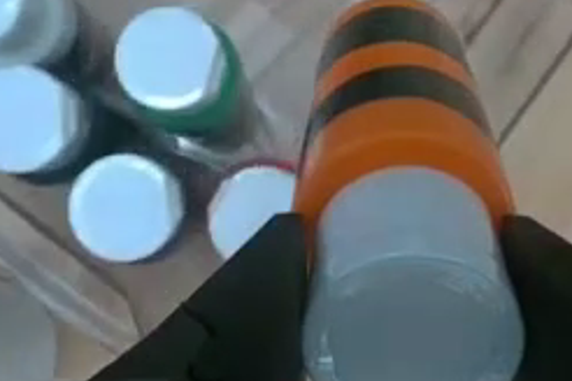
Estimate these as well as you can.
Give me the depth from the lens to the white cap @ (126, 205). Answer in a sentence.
Seen from the camera, the white cap @ (126, 205) lies at a depth of 18.5 cm.

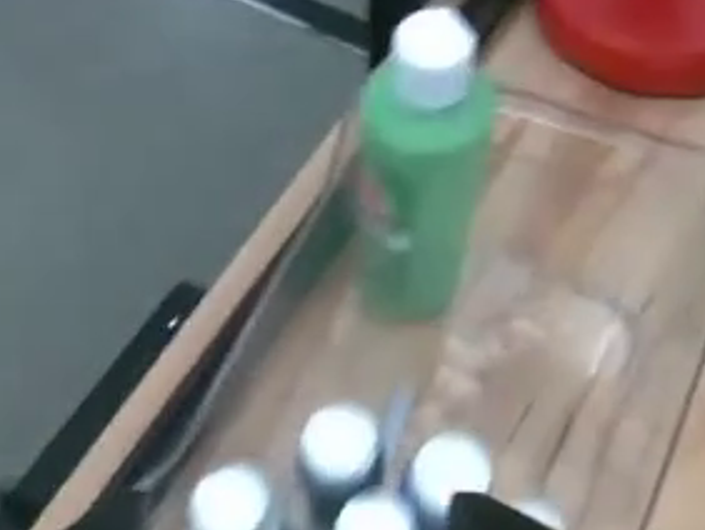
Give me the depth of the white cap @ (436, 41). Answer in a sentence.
Seen from the camera, the white cap @ (436, 41) lies at a depth of 27.6 cm.

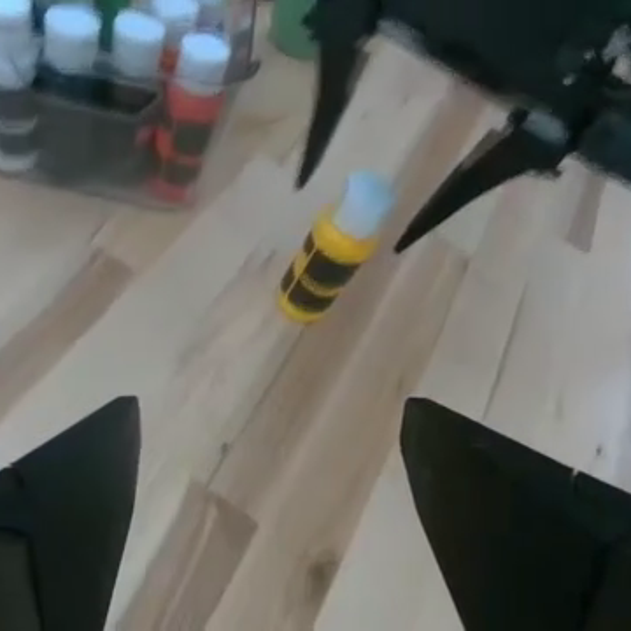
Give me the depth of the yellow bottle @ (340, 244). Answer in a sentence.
Seen from the camera, the yellow bottle @ (340, 244) lies at a depth of 29.1 cm.

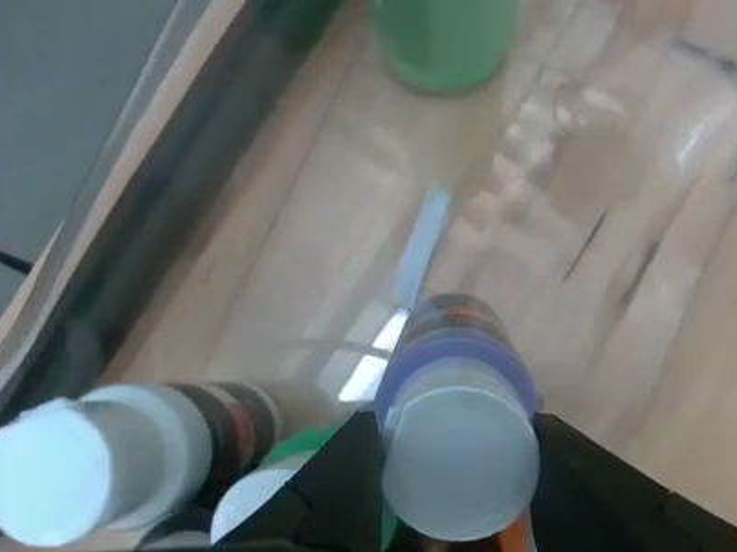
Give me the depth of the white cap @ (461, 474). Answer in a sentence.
Seen from the camera, the white cap @ (461, 474) lies at a depth of 9.1 cm.

